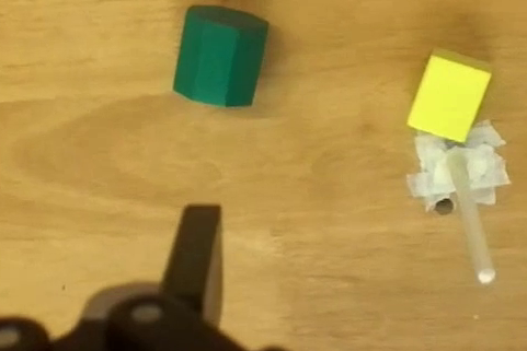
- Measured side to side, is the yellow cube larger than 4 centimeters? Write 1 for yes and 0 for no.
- 0
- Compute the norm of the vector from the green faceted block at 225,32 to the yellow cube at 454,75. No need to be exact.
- Just about 10 centimeters.
